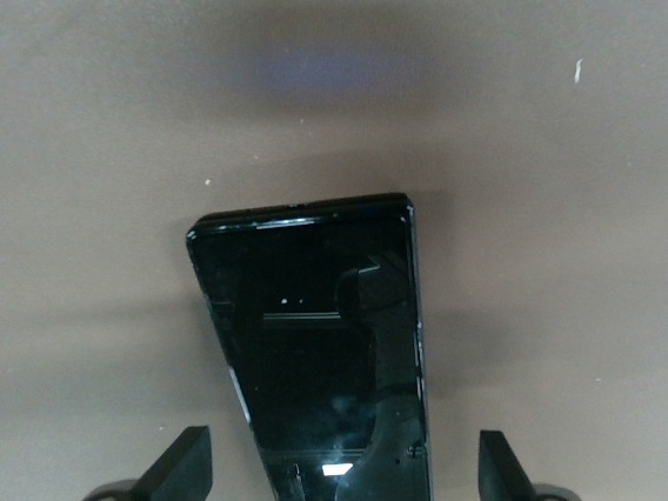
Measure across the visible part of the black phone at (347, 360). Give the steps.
Actual size: about 7.1 cm
Opposite edges: (230, 371), (421, 354)
Size in the image = sqrt((421 - 230)^2 + (371 - 354)^2) = 192 px
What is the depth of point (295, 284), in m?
0.15
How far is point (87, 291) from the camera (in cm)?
15.8
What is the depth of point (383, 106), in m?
0.13
